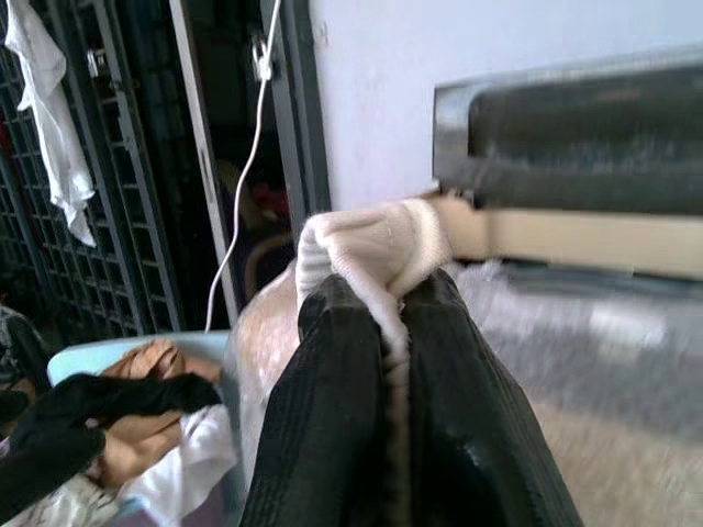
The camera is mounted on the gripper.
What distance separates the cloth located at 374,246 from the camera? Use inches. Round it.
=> about 3 inches
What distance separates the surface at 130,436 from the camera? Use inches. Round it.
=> about 23 inches
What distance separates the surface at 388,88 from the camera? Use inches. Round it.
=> about 32 inches
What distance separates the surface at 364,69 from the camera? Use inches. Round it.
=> about 33 inches
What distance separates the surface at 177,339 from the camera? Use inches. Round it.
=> about 31 inches
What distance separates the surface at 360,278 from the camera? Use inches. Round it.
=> about 3 inches
